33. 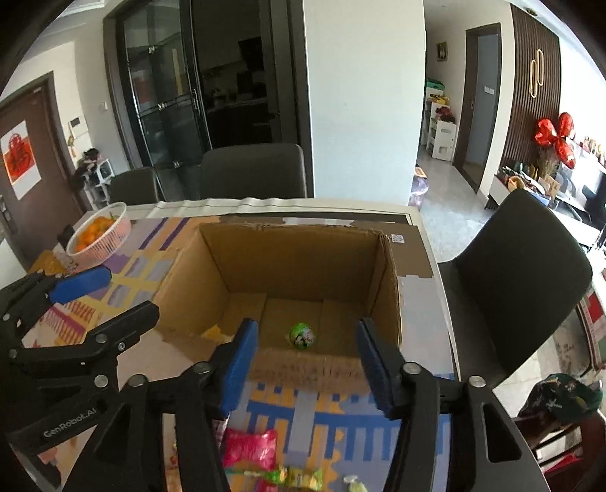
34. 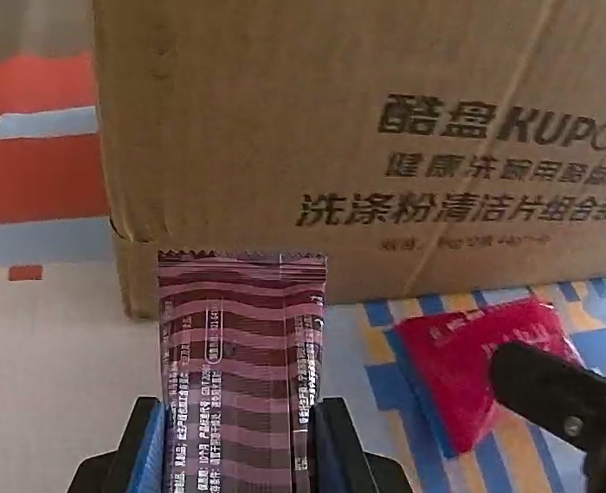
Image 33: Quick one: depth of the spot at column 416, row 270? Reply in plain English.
The camera depth at the spot at column 416, row 270 is 40.7 cm.
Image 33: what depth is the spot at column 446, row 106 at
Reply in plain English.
Seen from the camera, the spot at column 446, row 106 lies at a depth of 242.9 cm.
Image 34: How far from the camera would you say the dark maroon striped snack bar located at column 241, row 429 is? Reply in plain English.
The distance from the camera to the dark maroon striped snack bar located at column 241, row 429 is 11.5 cm.
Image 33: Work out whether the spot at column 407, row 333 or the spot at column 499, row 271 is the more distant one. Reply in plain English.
Of the pair the spot at column 407, row 333 and the spot at column 499, row 271, the one farther out is the spot at column 499, row 271.
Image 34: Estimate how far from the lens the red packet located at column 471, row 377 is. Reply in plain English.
The red packet located at column 471, row 377 sits 16.8 cm from the camera.
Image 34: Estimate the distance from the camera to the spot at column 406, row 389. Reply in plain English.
In camera coordinates, the spot at column 406, row 389 has a depth of 18.0 cm.
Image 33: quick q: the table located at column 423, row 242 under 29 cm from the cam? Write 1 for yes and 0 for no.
0
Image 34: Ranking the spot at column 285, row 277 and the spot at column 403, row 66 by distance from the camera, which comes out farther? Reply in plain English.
From the camera's viewpoint, the farther of the spot at column 285, row 277 and the spot at column 403, row 66 is the spot at column 285, row 277.
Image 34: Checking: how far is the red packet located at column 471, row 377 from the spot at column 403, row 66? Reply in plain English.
The red packet located at column 471, row 377 and the spot at column 403, row 66 sit about 10.3 cm from each other.
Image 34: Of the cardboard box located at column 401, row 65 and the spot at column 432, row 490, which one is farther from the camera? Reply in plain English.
Of the spot at column 432, row 490 and the cardboard box located at column 401, row 65, the one farther from the camera is the spot at column 432, row 490.
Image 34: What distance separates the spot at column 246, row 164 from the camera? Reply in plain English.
Looking through the camera, the spot at column 246, row 164 is about 13.3 cm away.
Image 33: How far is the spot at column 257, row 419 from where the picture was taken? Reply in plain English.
The spot at column 257, row 419 is at a depth of 24.3 cm.
